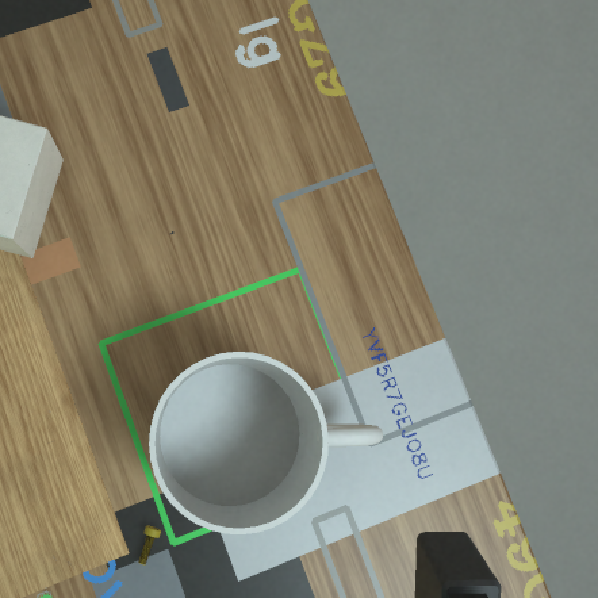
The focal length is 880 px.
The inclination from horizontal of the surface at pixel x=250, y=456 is 0°.
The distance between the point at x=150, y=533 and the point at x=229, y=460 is 0.062 metres.
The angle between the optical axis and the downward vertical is 10°.
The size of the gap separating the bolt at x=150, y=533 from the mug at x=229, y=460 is 0.024 metres.
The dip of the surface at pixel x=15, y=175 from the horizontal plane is 0°.
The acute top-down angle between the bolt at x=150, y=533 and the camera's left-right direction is 72°.
